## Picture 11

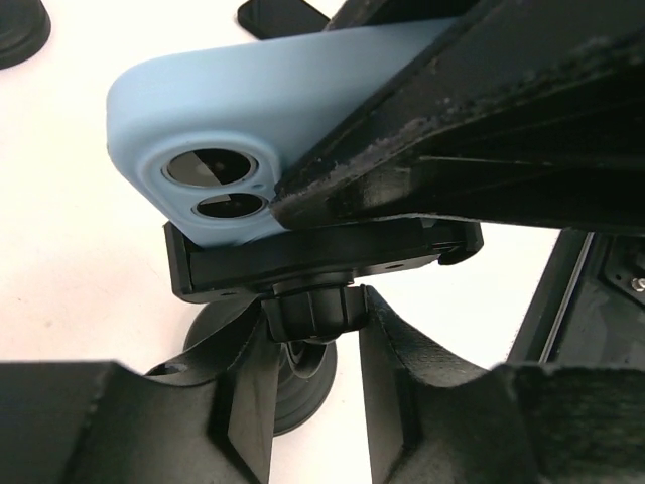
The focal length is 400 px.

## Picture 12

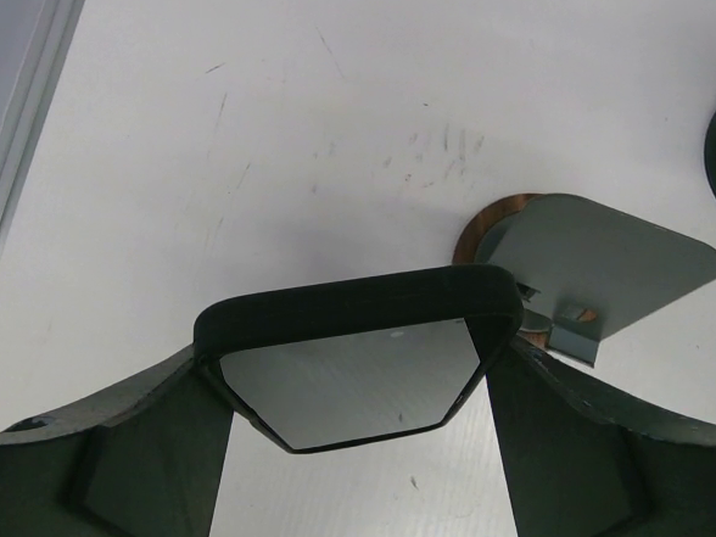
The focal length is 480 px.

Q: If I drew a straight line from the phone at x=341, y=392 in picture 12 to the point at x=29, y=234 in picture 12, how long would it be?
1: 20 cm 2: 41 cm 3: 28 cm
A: 3
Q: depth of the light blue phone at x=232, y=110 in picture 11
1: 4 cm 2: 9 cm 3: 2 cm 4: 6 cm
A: 4
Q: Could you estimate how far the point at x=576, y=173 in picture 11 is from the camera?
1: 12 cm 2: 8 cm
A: 2
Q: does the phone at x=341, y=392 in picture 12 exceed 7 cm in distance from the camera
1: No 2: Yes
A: 2
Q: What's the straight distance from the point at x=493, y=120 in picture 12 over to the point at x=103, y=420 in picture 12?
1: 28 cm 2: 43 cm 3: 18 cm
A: 1
